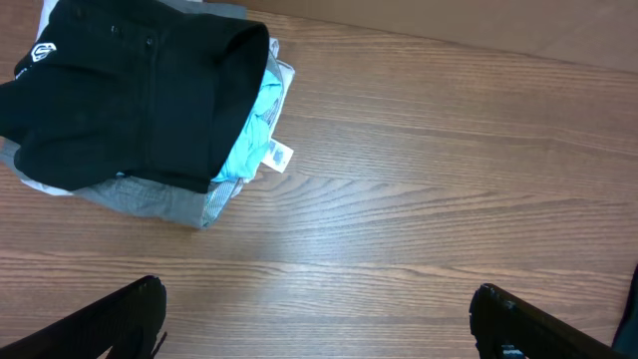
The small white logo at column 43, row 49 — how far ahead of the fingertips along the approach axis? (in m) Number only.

0.254

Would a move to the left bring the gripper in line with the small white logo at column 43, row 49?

yep

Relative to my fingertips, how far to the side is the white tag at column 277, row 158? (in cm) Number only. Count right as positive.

-6.1

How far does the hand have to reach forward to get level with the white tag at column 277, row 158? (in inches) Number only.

14.1

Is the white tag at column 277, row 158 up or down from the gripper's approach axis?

down

